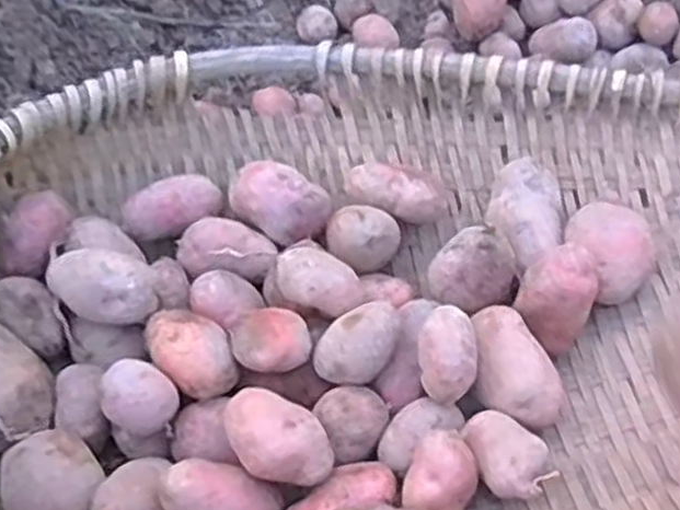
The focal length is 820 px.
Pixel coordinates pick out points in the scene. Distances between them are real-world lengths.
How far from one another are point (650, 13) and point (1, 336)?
24.20 inches

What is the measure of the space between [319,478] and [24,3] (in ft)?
1.901

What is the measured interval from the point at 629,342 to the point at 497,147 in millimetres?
176

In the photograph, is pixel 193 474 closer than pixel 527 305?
Yes

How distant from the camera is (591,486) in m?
0.462

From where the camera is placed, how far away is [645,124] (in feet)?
1.941

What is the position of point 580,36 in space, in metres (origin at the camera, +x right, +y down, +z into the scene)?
(0.222, -0.199, 0.760)

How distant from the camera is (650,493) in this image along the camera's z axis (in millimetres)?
443

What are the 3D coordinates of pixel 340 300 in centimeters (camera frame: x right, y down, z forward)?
(0.1, 3.0, 53.1)

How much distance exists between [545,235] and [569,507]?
186 mm

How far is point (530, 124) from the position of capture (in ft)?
1.987

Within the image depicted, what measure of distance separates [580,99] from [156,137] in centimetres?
30.8

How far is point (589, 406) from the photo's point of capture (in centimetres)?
51.0

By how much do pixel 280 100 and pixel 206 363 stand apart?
1.192ft

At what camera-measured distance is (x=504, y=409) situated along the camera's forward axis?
488mm

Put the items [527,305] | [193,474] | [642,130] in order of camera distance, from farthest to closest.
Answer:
[642,130]
[527,305]
[193,474]

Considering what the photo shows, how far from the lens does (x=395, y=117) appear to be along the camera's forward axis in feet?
2.041

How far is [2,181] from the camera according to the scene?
612 mm

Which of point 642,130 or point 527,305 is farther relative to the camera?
point 642,130

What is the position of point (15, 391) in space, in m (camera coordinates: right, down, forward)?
(-0.192, 0.084, 0.519)

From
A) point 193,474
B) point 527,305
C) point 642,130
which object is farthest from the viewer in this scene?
point 642,130

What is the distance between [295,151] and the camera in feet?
2.065

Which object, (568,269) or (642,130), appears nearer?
(568,269)
